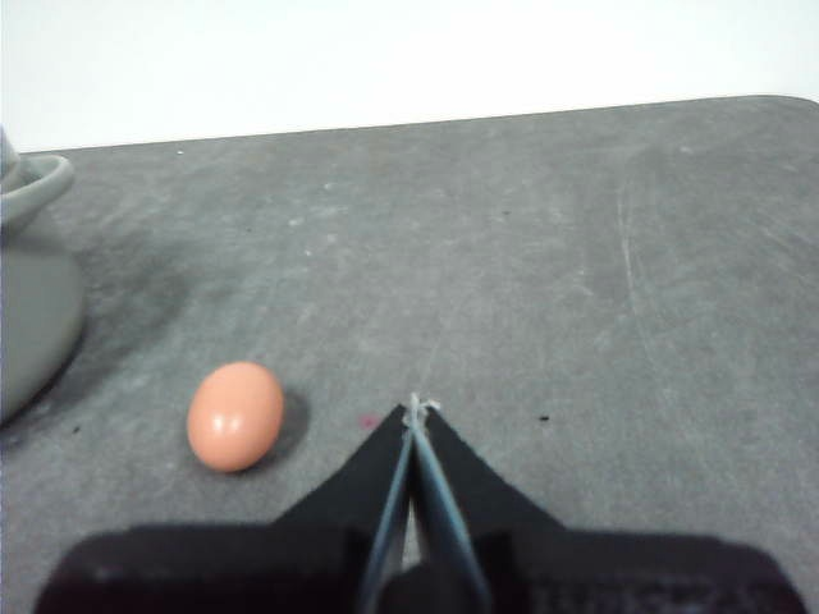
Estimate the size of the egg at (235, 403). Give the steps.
Physical size ≈ 5.4 cm
Edge pixels: (235, 362), (235, 470)
Size in pixels = 470 - 362 = 108 px
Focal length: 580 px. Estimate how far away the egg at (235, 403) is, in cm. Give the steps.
Depth = focal length × physical size / size in pixels = 580 × 5.4 / 108 = 29.0 cm
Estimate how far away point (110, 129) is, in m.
0.740
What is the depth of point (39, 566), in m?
0.243
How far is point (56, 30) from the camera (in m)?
0.673
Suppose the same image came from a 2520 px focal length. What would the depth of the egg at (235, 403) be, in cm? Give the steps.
Depth = focal length × physical size / size in pixels = 2520 × 5.4 / 108 = 126.0 cm
